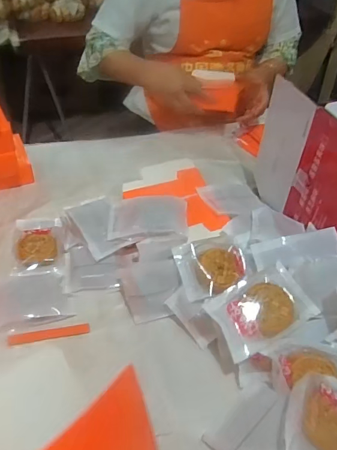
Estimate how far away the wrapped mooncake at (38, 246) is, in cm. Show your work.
Endpoints: (37, 218), (37, 273)
True span ≈ 9.6 cm
Span in the image = 273 − 218 = 55 px
Focal length ≈ 400 px
Distance from the camera = focal length × true span ÷ span in the image = 400 × 9.6 ÷ 55 = 69.8 cm
